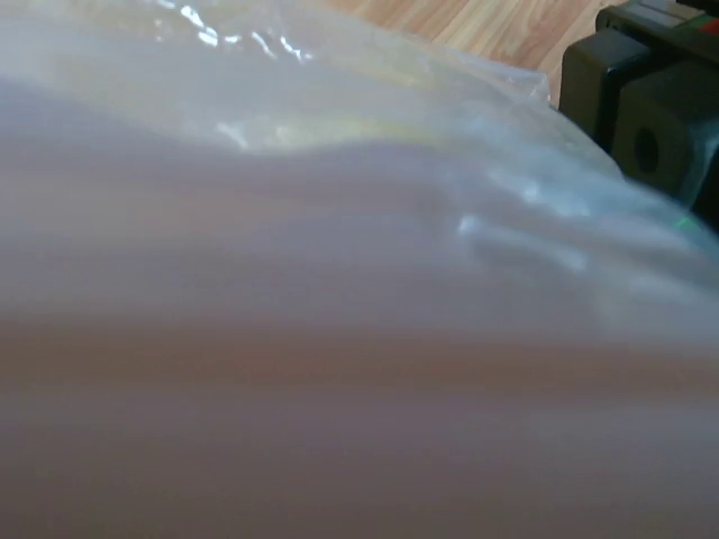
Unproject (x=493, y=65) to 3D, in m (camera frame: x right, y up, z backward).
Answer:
(0.062, 0.101, -0.211)

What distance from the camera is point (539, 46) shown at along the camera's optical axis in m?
0.23

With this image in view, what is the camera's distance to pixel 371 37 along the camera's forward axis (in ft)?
0.60

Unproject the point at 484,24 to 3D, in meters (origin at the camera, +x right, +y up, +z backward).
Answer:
(0.057, 0.120, -0.210)

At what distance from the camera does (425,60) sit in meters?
0.19

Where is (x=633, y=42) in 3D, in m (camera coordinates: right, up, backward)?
(0.057, 0.050, -0.093)

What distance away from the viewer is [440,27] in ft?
0.65

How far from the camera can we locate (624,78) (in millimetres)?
91

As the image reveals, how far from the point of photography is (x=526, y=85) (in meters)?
0.22

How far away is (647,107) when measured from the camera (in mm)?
83

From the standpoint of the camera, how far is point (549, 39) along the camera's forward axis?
0.23 m

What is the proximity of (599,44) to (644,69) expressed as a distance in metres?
0.01

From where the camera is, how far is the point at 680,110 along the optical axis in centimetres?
7.7
